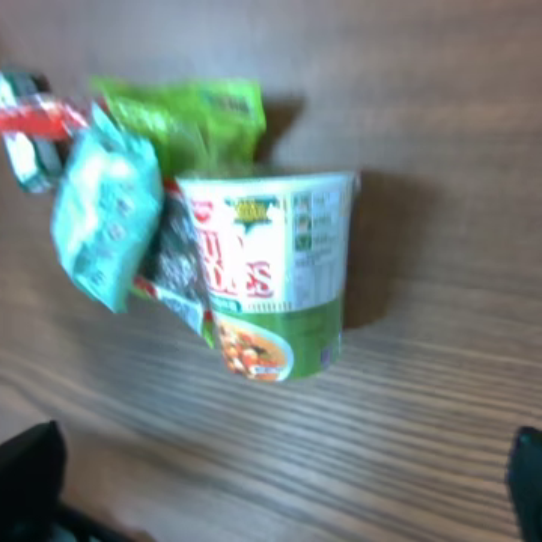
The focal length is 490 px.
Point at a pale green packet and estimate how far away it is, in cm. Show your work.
Pixel: (112, 190)
Edges: (78, 284), (135, 134)
Apparent size = sqrt((135 - 78)^2 + (284 - 134)^2) = 160 px
Real size: about 10.8 cm
Distance = focal length * real size / apparent size = 490 * 10.8 / 160 = 33.1 cm
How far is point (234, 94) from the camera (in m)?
0.29
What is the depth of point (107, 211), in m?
0.33
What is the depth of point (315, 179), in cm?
22.6
